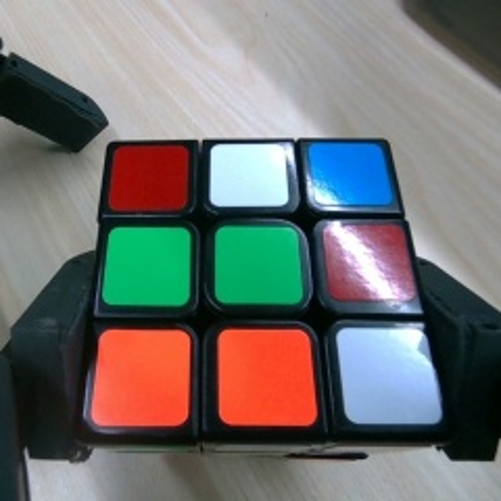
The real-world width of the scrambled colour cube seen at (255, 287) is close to 2.0 inches.
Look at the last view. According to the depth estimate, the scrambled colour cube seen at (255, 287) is 2.7 inches from the camera.
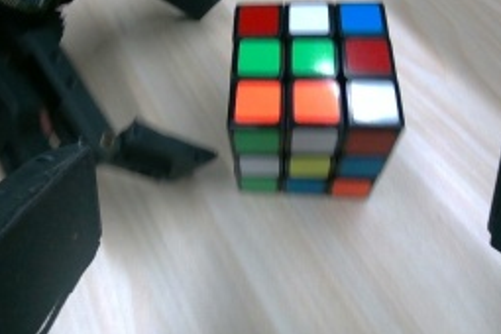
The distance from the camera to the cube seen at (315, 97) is 5.5 inches.
